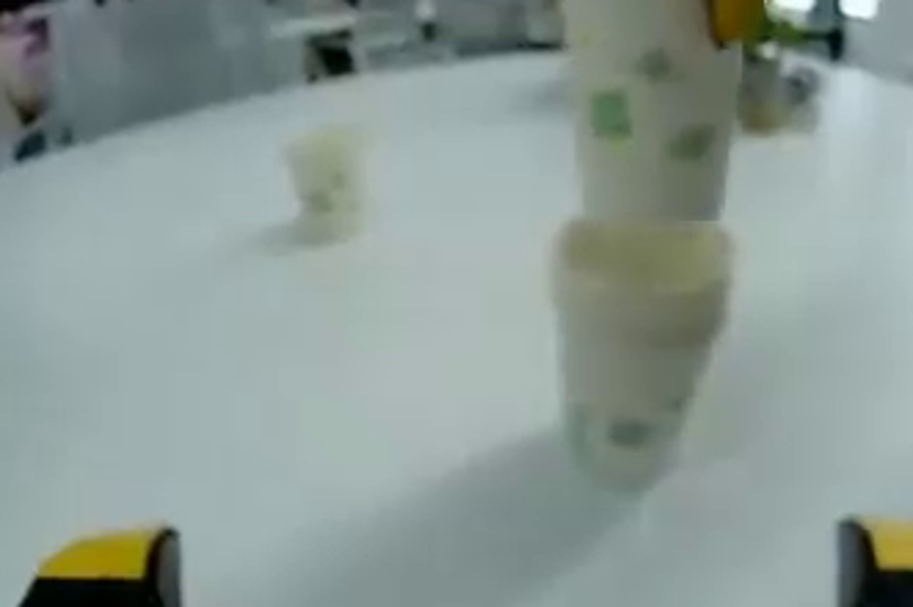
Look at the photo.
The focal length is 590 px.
Ignore everything else; how wide is the white paper cup at pixel (638, 285) (millimeters)? Reply in plain English.
57 millimetres, roughly.
What depth does the camera see the white paper cup at pixel (638, 285) at (millimeters)? Reply in plain English.
That's 199 millimetres.
